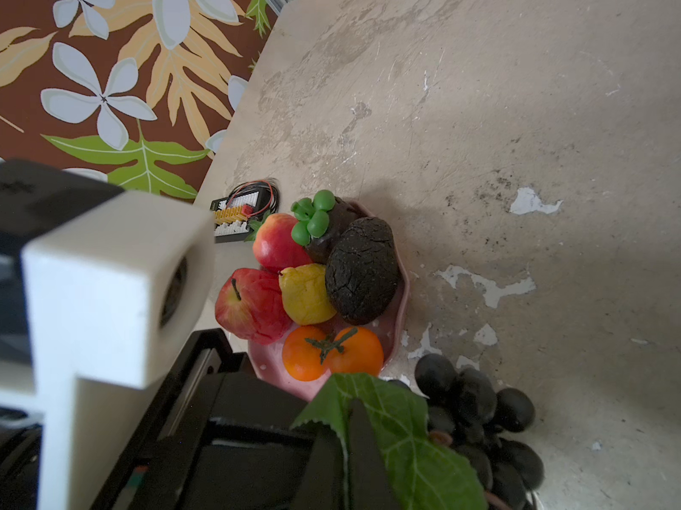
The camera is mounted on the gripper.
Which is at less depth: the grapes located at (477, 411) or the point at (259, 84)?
grapes located at (477, 411)
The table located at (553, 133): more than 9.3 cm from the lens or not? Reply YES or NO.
YES.
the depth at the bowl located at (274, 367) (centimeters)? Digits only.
30.1
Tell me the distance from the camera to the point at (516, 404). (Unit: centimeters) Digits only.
13.1
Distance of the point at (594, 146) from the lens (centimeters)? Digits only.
19.9
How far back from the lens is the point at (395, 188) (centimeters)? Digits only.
28.9
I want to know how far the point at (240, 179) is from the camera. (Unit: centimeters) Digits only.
48.7
